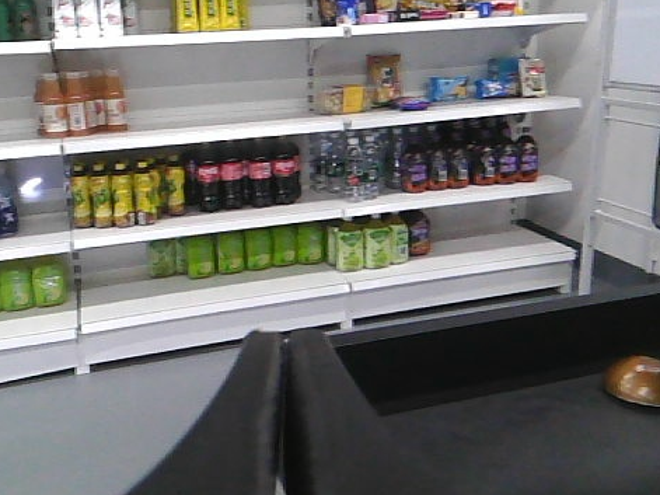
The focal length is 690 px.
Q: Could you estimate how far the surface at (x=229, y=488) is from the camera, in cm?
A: 7.2cm.
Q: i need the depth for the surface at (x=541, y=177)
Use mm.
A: 2680mm.
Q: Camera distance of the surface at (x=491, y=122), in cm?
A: 267.3cm.
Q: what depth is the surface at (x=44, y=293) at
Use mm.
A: 2227mm.
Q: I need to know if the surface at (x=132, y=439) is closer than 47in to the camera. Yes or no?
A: No.
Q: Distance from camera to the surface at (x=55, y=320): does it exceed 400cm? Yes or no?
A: No.
